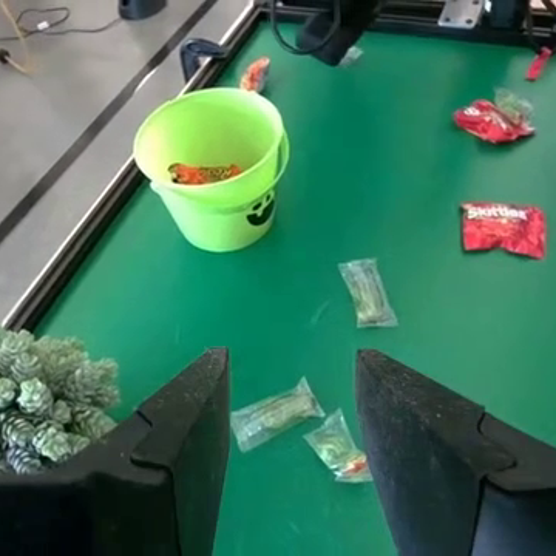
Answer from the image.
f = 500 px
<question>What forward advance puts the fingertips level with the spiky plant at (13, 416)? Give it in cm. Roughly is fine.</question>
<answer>18</answer>
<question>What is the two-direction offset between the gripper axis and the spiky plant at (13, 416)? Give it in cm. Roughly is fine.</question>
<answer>left by 17, then down by 14</answer>
